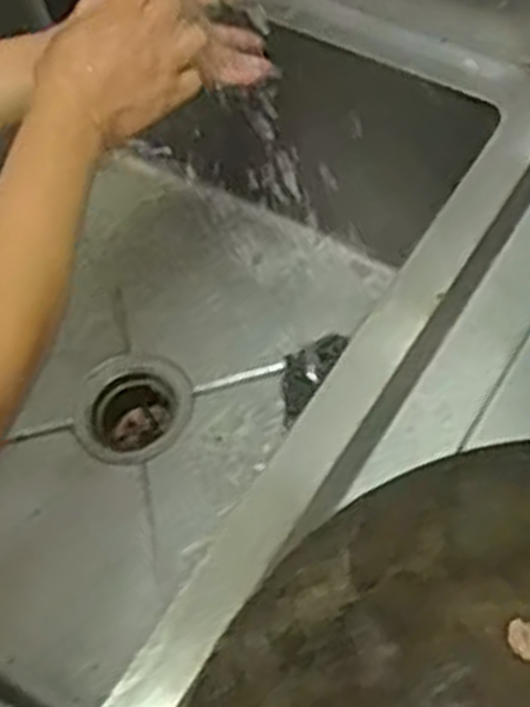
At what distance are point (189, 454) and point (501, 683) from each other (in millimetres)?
506

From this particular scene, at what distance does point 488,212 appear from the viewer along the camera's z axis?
683 mm

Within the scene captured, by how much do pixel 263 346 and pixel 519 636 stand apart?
0.549 metres

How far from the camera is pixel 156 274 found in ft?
3.409

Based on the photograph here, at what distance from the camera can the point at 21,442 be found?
98.2 centimetres

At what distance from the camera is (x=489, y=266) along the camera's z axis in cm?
65.4

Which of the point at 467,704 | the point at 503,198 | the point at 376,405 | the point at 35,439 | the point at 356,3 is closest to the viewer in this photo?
the point at 467,704

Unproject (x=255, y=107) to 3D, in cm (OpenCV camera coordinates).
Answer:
(-0.8, -20.2, 85.0)

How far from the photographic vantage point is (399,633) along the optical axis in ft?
1.696

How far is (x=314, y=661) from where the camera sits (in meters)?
0.515

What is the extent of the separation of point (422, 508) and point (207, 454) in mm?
444

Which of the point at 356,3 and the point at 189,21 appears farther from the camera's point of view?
the point at 356,3

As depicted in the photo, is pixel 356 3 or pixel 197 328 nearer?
pixel 356 3

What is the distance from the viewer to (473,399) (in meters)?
0.614

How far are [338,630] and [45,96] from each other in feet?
1.169

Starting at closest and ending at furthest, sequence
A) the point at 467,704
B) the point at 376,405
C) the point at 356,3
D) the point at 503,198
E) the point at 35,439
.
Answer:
the point at 467,704, the point at 376,405, the point at 503,198, the point at 356,3, the point at 35,439

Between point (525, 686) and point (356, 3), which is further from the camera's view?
point (356, 3)

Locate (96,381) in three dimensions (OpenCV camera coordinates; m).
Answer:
(-0.159, 0.025, 1.019)

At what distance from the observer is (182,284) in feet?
3.394

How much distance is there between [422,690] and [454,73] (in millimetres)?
478

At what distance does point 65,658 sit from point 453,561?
49.0 cm

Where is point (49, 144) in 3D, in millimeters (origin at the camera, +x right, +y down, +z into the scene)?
(-124, -122, 614)

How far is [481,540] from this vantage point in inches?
20.77
